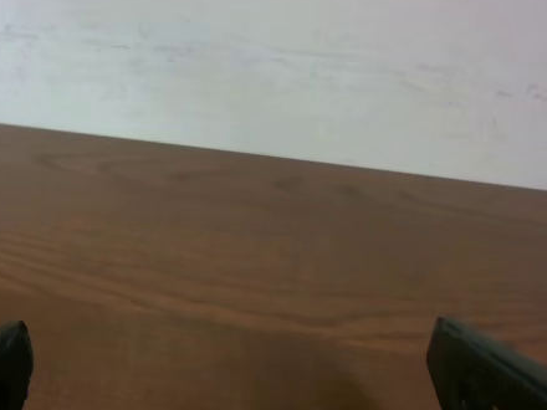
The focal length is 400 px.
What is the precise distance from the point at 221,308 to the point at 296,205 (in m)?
0.20

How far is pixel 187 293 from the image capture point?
0.34m

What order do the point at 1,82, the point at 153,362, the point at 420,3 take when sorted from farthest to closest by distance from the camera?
1. the point at 1,82
2. the point at 420,3
3. the point at 153,362

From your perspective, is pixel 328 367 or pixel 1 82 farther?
pixel 1 82

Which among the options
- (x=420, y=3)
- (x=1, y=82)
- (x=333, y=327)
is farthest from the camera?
(x=1, y=82)

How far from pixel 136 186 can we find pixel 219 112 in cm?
17.3

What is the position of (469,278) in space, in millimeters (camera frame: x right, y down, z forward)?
(188, 72, 413)

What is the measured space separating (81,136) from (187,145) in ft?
0.55

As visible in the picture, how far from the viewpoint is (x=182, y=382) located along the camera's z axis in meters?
0.27

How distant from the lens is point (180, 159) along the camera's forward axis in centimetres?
56.6

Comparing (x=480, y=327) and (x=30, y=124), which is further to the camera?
(x=30, y=124)

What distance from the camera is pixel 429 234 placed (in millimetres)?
475

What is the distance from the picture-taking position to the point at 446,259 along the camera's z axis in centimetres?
43.6

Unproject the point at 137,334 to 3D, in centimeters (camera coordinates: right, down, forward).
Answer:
(-10.3, 9.8, 29.4)

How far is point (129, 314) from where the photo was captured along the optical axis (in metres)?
0.31

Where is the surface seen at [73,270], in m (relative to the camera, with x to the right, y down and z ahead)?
(-0.179, 0.059, 0.343)

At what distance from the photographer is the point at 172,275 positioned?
1.170 feet

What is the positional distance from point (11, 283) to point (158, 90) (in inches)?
13.62

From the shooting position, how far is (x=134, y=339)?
0.948 ft

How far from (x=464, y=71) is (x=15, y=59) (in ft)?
2.04

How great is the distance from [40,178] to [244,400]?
1.244 ft

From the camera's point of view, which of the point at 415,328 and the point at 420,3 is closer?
the point at 415,328

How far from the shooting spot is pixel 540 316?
0.38m
